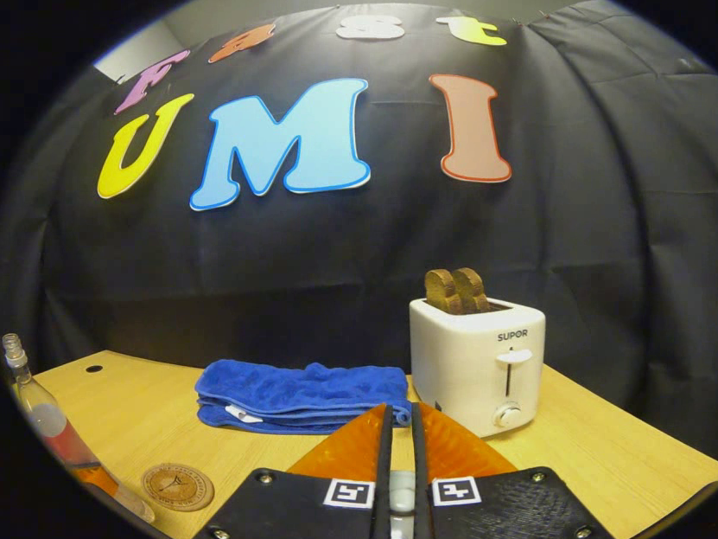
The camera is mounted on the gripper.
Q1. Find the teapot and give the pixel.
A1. Teapot not visible.

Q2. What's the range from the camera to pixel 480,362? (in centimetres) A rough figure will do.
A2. Around 22 centimeters.

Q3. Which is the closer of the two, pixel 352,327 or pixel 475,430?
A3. Pixel 475,430.

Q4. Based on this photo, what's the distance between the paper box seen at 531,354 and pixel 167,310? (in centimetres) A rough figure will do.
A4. No paper box in view.

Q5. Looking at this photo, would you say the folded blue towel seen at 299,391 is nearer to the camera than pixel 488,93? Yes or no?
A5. Yes.

